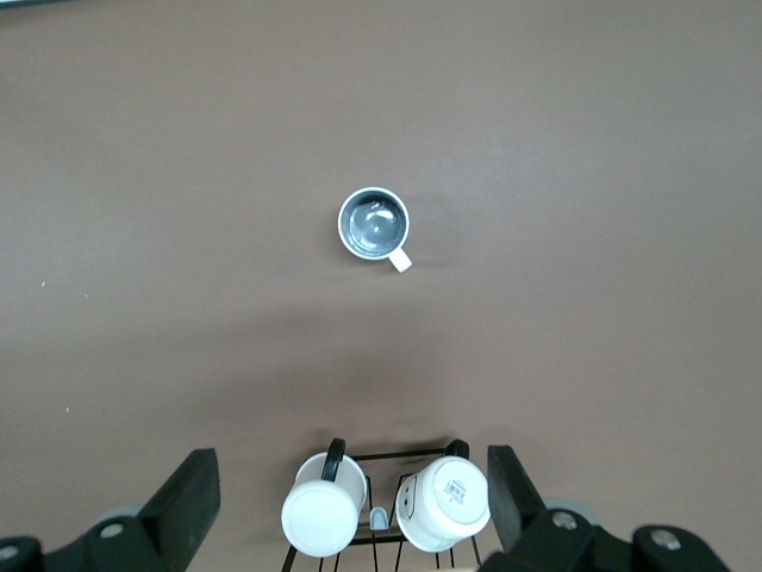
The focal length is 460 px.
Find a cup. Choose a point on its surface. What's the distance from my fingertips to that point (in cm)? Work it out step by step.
Where the fingertips would meet: at (353, 455), depth ≈ 16.4 cm
Cup: at (374, 221), depth ≈ 60.9 cm
Forward = object depth - fingertip depth = 60.9 - 16.4 = 44.5 cm
Right of the fingertips ≈ -0.2 cm
Down from the fingertips ≈ -14.8 cm
Distance = √(forward² + right² + down²) = √(44.5² + (-0.2)² + (-14.8)²) = 46.9 cm
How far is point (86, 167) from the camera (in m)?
0.630
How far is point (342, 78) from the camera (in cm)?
60.8
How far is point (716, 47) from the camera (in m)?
0.588
